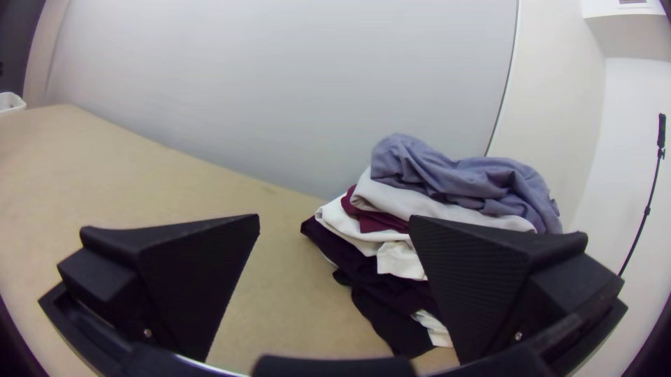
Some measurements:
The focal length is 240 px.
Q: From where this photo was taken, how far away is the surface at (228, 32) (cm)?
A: Roughly 51.1 cm from the viewpoint.
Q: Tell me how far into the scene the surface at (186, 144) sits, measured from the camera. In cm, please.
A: The surface at (186, 144) sits about 56.7 cm away.
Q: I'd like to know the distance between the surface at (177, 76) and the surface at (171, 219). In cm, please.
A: I'd say 44.3 cm.
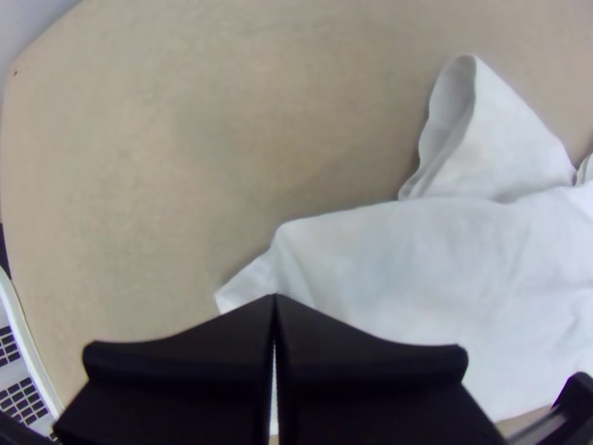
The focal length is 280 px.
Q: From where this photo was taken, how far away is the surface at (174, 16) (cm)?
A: Roughly 14.8 cm from the viewpoint.
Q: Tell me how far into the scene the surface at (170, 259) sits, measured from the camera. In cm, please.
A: The surface at (170, 259) sits about 15.4 cm away.
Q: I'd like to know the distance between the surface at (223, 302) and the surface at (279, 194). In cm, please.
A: I'd say 6.6 cm.
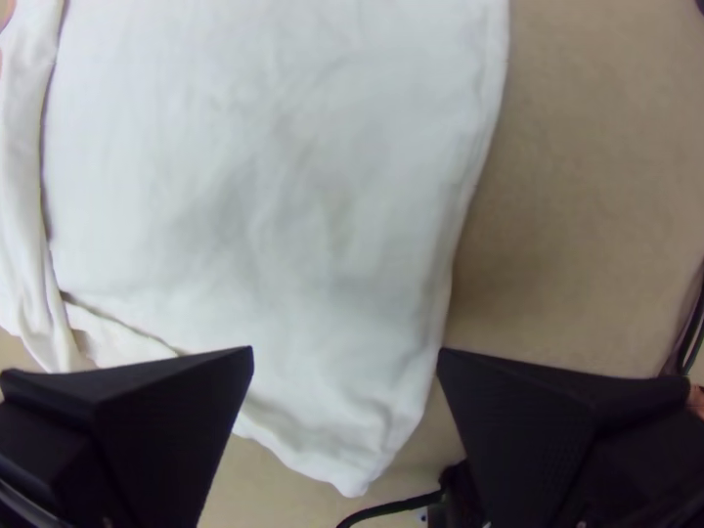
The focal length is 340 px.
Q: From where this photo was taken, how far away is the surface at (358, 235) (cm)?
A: Roughly 13.3 cm from the viewpoint.
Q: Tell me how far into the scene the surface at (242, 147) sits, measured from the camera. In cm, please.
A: The surface at (242, 147) sits about 12.9 cm away.
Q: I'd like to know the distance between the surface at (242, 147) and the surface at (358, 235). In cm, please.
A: I'd say 6.0 cm.
